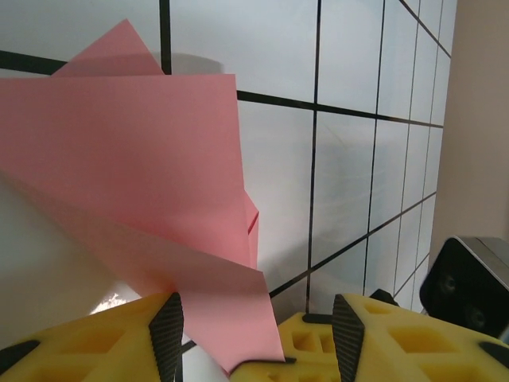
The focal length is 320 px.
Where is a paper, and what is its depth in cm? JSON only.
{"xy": [130, 159], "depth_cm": 9.6}
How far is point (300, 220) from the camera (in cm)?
18.3
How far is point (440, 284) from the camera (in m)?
0.146
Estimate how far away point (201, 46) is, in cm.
11.4
